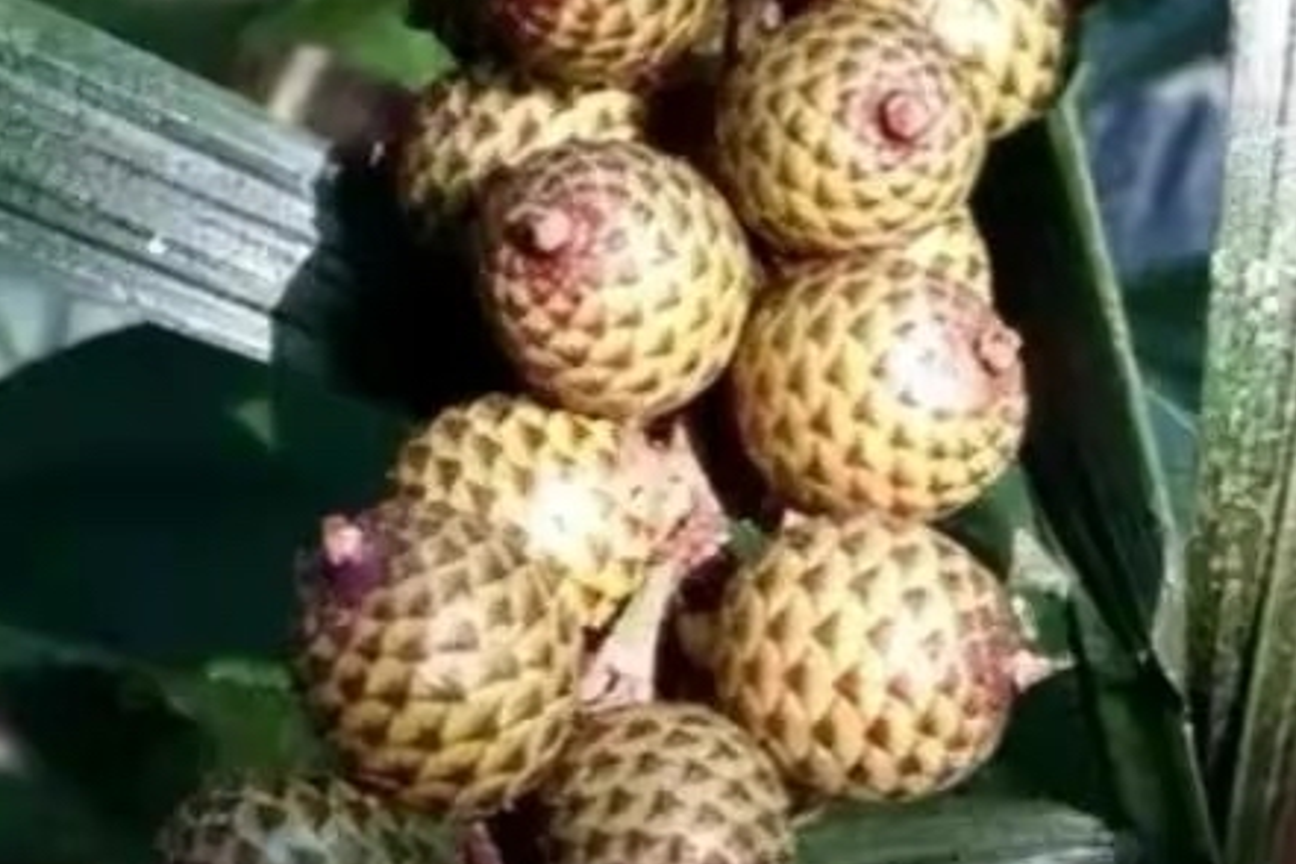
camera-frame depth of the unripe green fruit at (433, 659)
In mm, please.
290 mm
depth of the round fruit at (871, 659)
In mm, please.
301 mm
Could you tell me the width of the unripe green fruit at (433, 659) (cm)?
1.8 cm
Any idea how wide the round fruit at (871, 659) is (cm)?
1.7 cm
